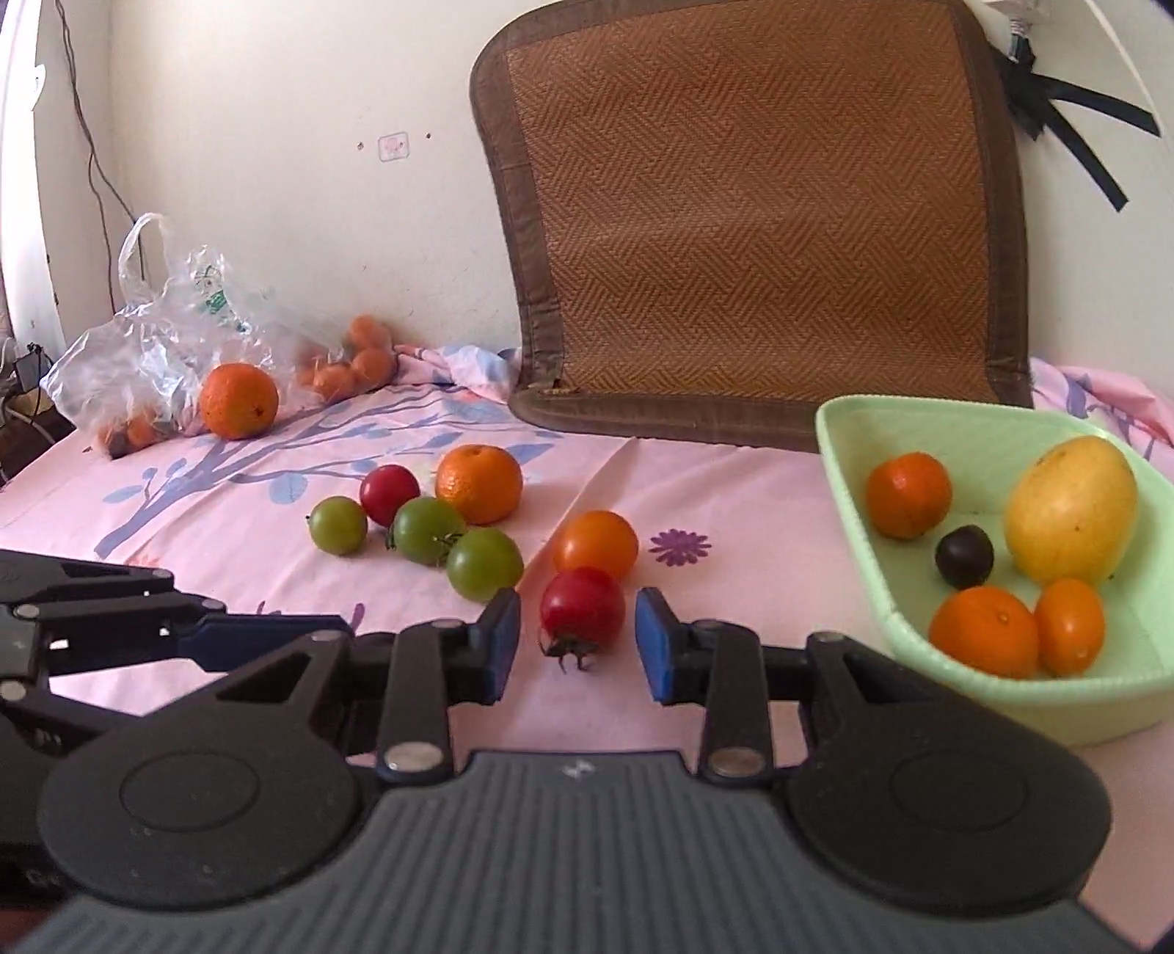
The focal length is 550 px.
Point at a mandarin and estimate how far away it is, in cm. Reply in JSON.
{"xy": [478, 483], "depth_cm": 24.3}
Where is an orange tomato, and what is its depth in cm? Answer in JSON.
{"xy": [594, 544], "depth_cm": 19.5}
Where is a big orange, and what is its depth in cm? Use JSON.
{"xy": [238, 400], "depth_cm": 37.1}
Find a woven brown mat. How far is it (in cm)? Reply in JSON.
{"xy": [756, 220], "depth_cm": 32.5}
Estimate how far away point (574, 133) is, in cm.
34.6
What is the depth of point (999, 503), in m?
0.21
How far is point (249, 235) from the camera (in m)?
0.50
